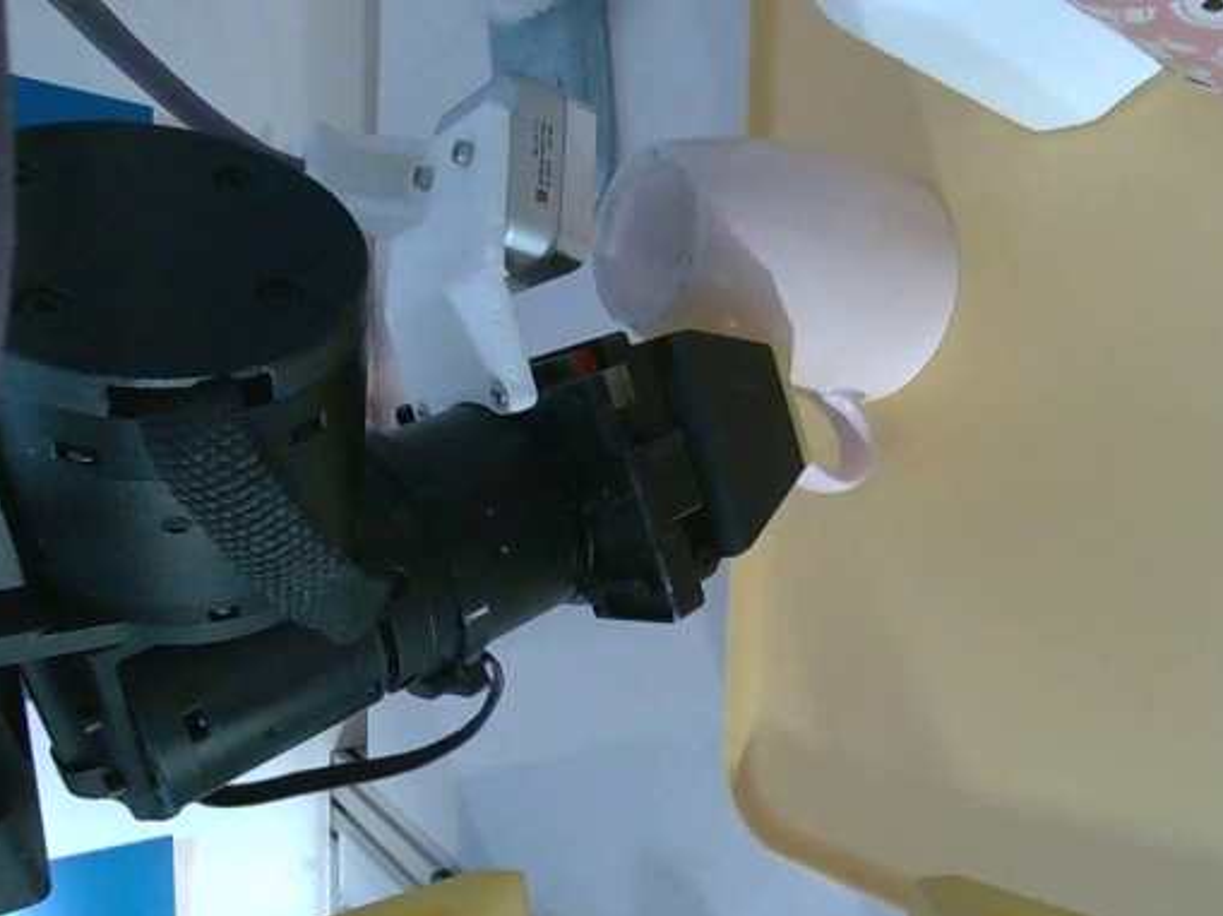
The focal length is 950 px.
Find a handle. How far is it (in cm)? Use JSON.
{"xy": [842, 407], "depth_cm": 32.9}
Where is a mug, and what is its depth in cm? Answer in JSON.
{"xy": [798, 251], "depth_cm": 27.6}
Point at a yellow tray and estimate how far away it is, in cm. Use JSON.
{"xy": [1125, 659], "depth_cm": 27.8}
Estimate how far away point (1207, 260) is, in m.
0.254
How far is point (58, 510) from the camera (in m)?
0.133
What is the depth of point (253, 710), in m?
0.179
